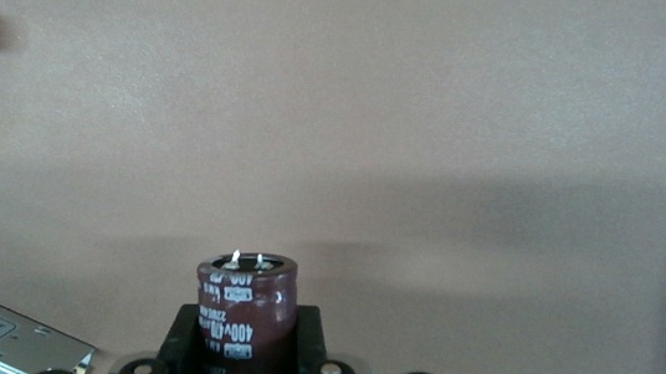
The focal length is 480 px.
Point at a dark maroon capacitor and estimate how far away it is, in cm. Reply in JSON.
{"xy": [247, 290], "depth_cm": 13.0}
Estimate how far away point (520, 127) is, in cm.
22.1
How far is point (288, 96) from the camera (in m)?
0.225
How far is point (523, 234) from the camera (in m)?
0.224
